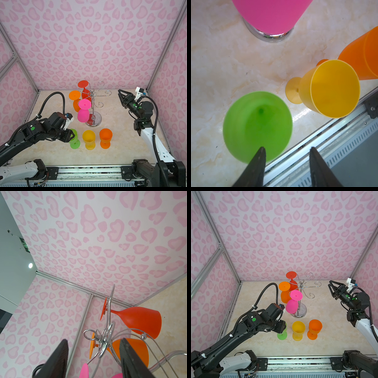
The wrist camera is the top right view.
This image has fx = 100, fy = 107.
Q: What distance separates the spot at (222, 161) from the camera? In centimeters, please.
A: ~27.0 centimeters.
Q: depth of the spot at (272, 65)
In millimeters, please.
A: ~295 millimeters.
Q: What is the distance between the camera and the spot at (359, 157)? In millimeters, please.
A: ~364 millimeters.
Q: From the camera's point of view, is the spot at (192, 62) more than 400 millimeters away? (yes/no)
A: No.
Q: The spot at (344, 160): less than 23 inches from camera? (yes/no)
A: Yes.
